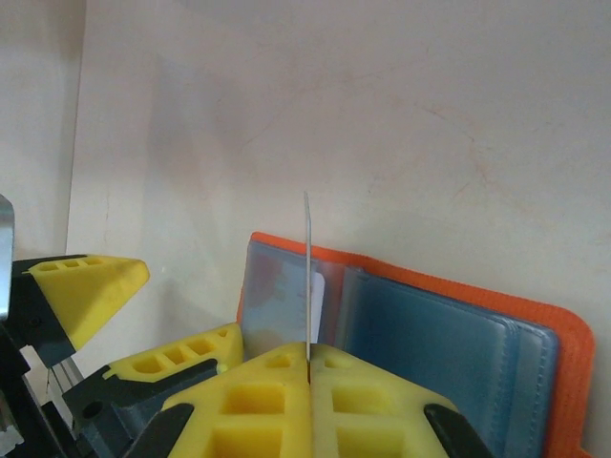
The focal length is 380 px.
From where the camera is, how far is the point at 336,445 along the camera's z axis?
5.5 centimetres

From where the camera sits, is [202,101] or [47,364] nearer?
[47,364]

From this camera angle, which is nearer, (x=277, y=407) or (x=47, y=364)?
(x=277, y=407)

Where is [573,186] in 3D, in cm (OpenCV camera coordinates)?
(6.8, -1.1, 9.4)

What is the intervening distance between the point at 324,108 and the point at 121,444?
0.483 ft

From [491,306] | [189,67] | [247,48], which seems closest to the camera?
[491,306]

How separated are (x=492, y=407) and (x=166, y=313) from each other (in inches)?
9.02

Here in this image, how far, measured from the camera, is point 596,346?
0.089 m

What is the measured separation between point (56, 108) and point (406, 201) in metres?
0.632

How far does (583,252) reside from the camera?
9.2 centimetres

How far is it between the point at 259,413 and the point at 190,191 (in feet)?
0.662

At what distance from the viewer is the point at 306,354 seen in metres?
0.085

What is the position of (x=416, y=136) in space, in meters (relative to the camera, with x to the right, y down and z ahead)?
(0.039, -0.032, 0.128)

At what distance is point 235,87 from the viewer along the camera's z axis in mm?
218

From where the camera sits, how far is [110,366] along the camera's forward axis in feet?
0.448

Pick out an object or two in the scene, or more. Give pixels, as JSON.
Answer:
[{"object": "pale credit card", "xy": [307, 271]}]

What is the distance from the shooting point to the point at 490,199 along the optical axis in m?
0.109

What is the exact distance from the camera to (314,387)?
70 mm
